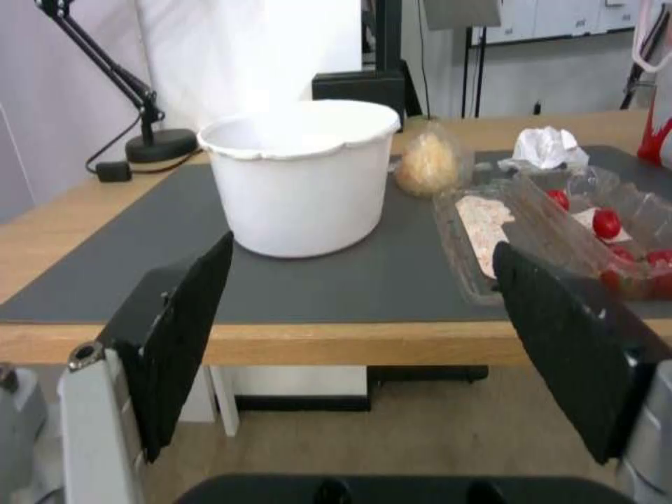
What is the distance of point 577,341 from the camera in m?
0.09

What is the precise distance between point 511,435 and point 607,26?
114.05 inches

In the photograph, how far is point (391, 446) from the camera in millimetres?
1136

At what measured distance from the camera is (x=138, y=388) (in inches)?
2.91

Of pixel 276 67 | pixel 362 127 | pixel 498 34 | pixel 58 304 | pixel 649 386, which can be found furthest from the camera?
pixel 498 34

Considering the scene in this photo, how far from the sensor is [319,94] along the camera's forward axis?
73.7cm

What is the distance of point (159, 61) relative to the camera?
0.88m

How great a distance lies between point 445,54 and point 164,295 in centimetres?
322.0

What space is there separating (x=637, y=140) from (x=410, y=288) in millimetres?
603

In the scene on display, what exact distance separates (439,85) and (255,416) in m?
2.60

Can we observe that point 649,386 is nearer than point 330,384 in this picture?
Yes

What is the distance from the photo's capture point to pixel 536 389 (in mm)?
1272

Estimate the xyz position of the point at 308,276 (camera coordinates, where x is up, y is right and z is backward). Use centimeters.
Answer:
(-1.5, -2.5, -32.3)

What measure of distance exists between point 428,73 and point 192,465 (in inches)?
109.46

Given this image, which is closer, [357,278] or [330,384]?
[357,278]

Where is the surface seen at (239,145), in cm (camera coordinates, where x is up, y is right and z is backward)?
(10.7, -12.5, -44.5)

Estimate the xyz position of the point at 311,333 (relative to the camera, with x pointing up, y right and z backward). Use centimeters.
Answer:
(-4.6, -1.8, -26.4)

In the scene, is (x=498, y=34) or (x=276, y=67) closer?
(x=276, y=67)

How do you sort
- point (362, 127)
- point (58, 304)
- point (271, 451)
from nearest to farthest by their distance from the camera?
point (58, 304) < point (362, 127) < point (271, 451)

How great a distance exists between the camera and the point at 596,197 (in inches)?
15.45

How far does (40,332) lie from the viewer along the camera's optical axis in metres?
0.28

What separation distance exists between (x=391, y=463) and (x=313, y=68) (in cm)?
91.6

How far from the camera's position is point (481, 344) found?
0.846ft
